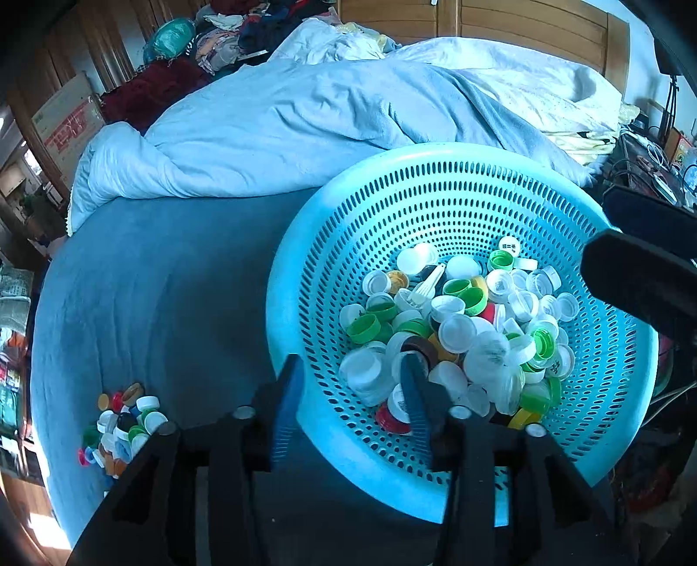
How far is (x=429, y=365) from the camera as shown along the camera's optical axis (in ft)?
0.648

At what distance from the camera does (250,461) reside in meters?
0.064

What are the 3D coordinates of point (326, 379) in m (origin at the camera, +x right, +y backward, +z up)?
(-0.016, -0.181, -0.059)

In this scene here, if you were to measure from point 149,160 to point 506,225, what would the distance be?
75.0cm

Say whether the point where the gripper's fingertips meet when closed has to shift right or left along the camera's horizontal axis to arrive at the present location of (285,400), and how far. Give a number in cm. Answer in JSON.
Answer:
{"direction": "left", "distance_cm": 2.2}

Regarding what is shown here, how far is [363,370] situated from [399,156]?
0.729 ft

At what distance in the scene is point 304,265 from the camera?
0.218 metres

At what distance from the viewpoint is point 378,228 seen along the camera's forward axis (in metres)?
0.296

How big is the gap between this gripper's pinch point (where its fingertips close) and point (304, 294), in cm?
9.6

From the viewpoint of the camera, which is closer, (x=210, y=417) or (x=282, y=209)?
(x=210, y=417)

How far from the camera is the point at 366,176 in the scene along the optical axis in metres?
0.257

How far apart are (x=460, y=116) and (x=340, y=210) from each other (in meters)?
0.327

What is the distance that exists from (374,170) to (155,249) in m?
0.451

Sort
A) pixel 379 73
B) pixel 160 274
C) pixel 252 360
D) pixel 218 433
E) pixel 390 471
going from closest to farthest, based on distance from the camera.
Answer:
pixel 218 433
pixel 390 471
pixel 252 360
pixel 160 274
pixel 379 73

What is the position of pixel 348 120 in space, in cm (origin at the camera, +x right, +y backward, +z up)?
(-0.2, -40.4, 30.9)

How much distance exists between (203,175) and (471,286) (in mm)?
512

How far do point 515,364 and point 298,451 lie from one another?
20.5 cm

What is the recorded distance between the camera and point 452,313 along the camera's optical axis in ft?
0.703

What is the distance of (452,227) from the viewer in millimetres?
319

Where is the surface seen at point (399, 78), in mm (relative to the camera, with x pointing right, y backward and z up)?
(103, -408, 443)

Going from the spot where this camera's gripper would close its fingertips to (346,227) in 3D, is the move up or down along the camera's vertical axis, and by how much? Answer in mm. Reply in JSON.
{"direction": "up", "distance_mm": 103}

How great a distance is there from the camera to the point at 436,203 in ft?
0.994

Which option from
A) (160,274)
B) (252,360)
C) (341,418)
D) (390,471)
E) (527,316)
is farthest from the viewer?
(160,274)

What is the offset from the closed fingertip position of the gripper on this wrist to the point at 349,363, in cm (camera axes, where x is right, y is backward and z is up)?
(0.1, -8.7, -2.2)

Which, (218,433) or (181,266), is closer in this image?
(218,433)

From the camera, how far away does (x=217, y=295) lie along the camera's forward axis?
0.337 metres
